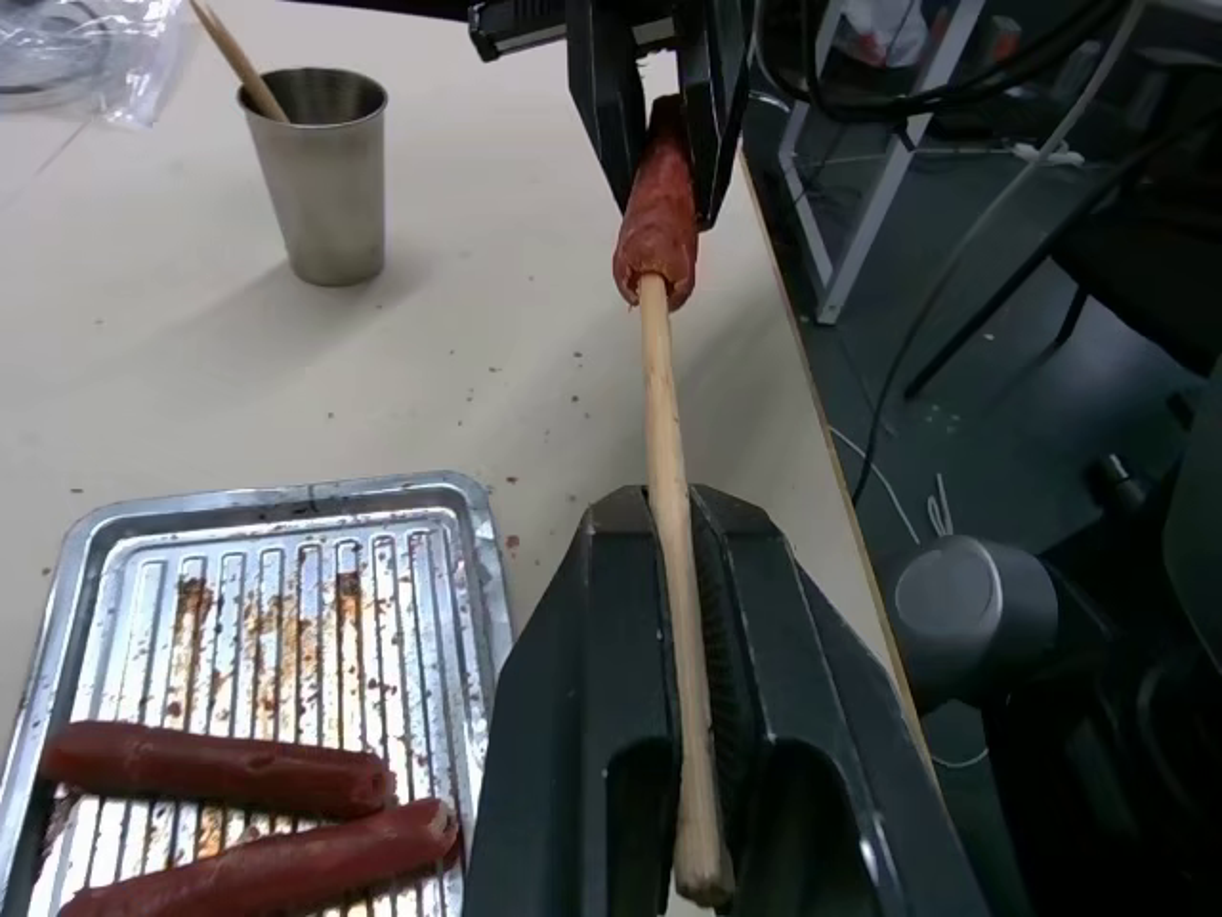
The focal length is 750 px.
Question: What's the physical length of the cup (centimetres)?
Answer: Looks like 9.6 cm.

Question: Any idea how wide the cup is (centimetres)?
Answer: Around 5.1 cm across.

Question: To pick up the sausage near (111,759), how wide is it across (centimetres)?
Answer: Close to 1.5 cm.

